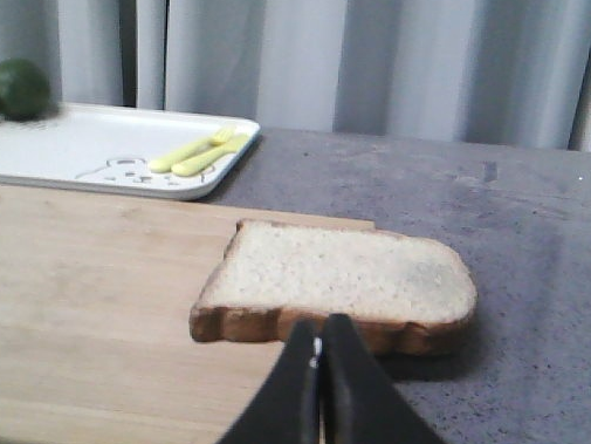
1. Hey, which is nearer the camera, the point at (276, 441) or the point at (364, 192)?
The point at (276, 441).
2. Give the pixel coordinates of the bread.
(337, 282)
